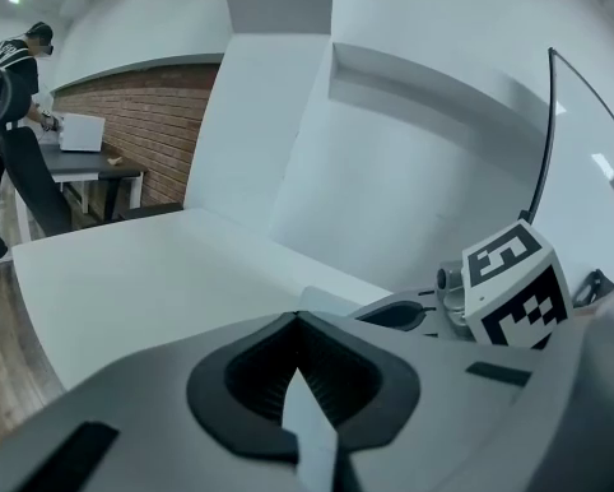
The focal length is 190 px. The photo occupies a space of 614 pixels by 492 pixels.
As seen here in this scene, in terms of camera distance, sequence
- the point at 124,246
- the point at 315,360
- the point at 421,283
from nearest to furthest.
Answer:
1. the point at 315,360
2. the point at 124,246
3. the point at 421,283

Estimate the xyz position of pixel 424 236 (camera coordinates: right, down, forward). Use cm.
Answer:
(47.0, -2.9, 71.1)

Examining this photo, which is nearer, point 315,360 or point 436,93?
point 315,360

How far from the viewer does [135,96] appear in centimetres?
80.2

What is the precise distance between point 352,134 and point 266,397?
786mm

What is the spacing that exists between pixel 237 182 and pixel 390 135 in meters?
0.598

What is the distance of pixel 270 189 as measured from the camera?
0.597 meters

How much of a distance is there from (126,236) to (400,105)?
0.970 metres

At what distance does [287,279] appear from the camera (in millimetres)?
470

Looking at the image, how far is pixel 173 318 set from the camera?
0.817 ft

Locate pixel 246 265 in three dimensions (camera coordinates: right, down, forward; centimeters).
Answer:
(-14.7, 5.0, 45.6)

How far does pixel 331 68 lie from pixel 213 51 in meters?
0.549

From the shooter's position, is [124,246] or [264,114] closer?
[124,246]

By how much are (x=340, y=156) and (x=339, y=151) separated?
0.021 m

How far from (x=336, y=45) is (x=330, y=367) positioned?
0.815 meters

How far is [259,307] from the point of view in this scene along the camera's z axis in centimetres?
34.9

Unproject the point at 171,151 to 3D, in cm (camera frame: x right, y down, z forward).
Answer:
(-78.0, -53.3, 86.2)

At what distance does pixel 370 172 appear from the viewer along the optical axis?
0.687 metres

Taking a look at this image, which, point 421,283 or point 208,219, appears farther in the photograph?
point 421,283

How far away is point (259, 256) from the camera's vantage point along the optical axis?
1.689 feet

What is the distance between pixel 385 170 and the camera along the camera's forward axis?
672 mm

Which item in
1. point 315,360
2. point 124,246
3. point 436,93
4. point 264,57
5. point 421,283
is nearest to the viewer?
point 315,360

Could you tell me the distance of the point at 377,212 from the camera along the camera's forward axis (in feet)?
2.378
